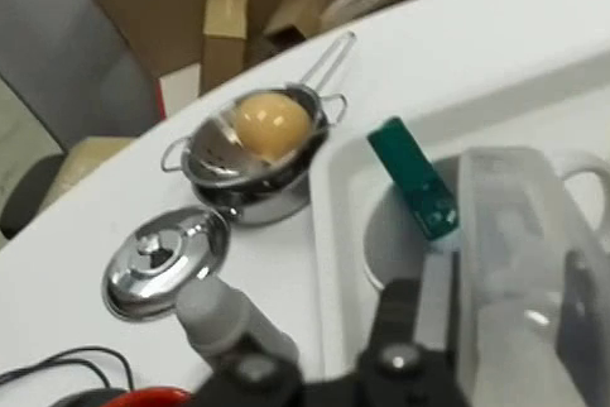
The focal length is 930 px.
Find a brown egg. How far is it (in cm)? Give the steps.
Position in the image: (272, 118)
Endpoints: (241, 143), (300, 103)
Size in the image = √((300 − 241)² + (143 − 103)²) = 71 px
Physical size ≈ 4.7 cm
Depth = focal length × physical size ÷ size in the image = 930 × 4.7 ÷ 71 = 61.6 cm
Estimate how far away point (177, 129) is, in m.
0.74
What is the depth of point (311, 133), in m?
0.61
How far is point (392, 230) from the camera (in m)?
0.43
